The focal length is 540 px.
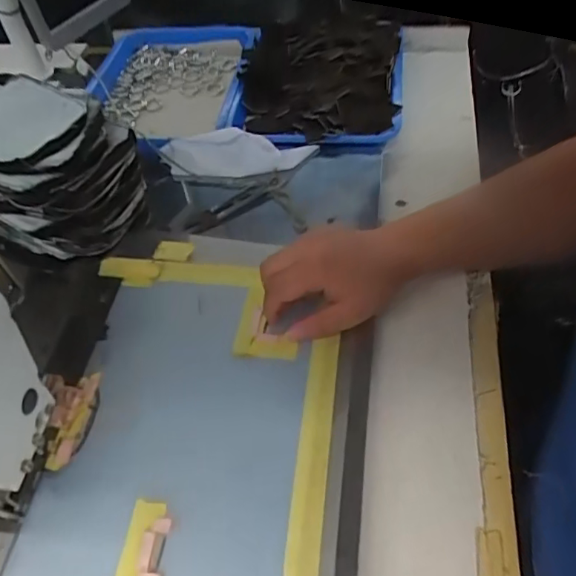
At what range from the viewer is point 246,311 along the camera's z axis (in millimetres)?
503

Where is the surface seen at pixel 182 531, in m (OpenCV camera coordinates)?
(-0.079, 0.182, 0.402)

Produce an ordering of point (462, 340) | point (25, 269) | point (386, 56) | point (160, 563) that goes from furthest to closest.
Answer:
point (386, 56) > point (25, 269) > point (462, 340) > point (160, 563)

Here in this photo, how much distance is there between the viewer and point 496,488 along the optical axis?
418mm

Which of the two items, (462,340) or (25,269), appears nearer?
(462,340)

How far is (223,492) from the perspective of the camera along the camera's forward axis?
42.2 centimetres

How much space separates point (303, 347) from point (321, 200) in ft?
0.622

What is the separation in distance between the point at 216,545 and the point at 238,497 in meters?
0.038

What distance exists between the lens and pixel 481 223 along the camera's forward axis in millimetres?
472

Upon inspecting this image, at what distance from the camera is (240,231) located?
1.871 feet

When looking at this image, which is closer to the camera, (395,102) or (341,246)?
(341,246)

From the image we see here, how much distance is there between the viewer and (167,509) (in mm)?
409

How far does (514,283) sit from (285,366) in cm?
33.6

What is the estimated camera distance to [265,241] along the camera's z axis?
0.566 meters

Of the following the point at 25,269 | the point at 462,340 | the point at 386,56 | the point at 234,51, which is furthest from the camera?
the point at 234,51

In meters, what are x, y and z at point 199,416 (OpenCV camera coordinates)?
(-0.075, 0.108, 0.455)

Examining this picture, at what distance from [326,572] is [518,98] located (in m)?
0.692

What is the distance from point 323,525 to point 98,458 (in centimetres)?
18.6

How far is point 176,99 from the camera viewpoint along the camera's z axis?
77.0cm

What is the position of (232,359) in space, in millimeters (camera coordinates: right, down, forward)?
(-49, 64, 477)

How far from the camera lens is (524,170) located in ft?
1.587

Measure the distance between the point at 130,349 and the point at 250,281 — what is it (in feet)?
0.433

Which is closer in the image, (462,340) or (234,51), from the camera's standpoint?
(462,340)
